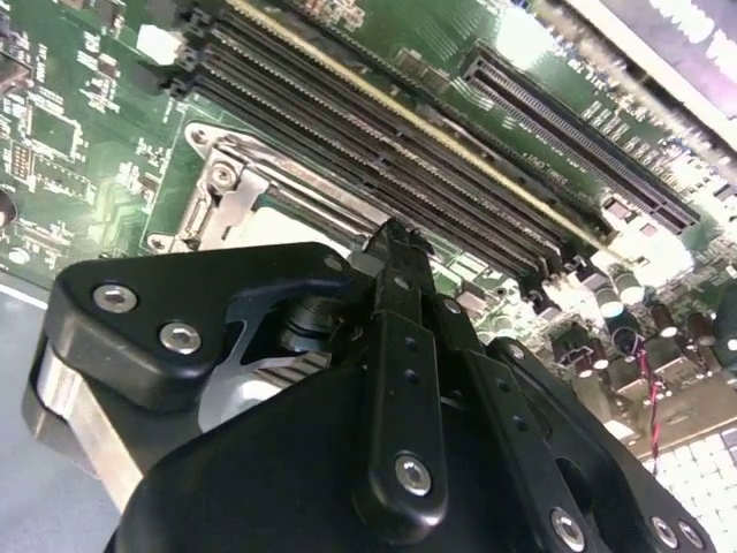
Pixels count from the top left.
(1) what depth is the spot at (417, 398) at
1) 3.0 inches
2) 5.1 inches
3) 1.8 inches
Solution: 1
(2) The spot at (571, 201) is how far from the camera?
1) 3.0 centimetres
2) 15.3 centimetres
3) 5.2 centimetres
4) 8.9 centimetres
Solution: 2
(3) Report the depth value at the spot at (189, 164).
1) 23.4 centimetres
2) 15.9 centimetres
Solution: 2
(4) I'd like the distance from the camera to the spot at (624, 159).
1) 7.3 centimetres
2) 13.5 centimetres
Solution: 2
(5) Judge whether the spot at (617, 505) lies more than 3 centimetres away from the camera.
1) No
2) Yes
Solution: 2
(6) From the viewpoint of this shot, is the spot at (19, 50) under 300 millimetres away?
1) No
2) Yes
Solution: 2
